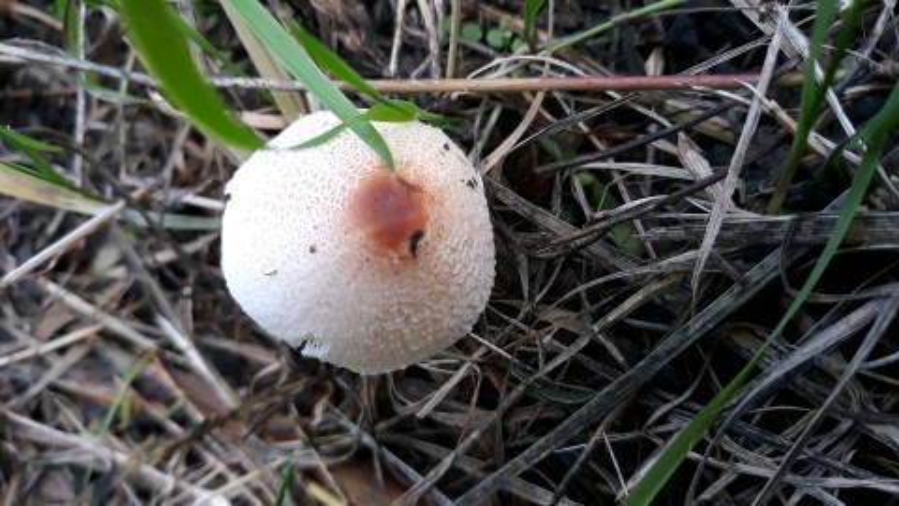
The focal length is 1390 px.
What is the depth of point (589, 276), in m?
0.260
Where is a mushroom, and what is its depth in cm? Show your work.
Position in the image: (360, 244)
Endpoints: (225, 216), (493, 272)
Size in pixels = √((493 − 225)² + (272 − 216)²) = 274 px
Actual size ≈ 4.4 cm
Depth = focal length × actual size / size in pixels = 1390 × 4.4 / 274 = 22.3 cm
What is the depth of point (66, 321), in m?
0.294
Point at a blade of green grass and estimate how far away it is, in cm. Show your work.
Position in the image: (358, 79)
Endpoints: (287, 27), (444, 122)
Size in pixels = √((444 − 287)² + (122 − 27)²) = 184 px
Actual size ≈ 2.9 cm
Depth = focal length × actual size / size in pixels = 1390 × 2.9 / 184 = 21.9 cm
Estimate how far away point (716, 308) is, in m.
0.243
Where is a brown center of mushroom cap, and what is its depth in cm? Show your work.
Position in the image: (390, 214)
Endpoints: (366, 178), (416, 252)
Size in pixels = √((416 − 366)² + (252 − 178)²) = 89 px
Actual size ≈ 1.4 cm
Depth = focal length × actual size / size in pixels = 1390 × 1.4 / 89 = 21.9 cm
